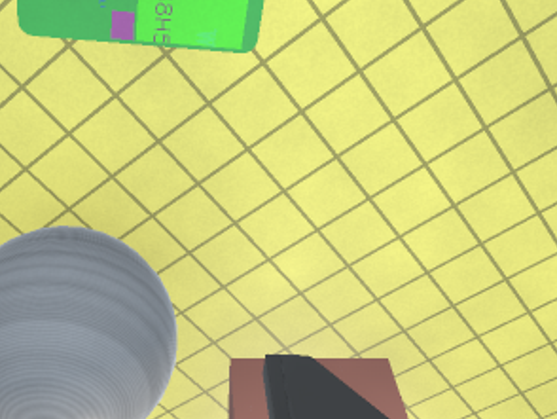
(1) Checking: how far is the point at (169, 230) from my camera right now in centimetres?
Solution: 17.9 cm
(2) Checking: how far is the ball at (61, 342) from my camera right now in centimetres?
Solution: 13.3 cm
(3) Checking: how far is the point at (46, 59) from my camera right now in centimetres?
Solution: 15.0 cm
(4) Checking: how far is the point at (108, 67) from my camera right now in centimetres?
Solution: 15.3 cm
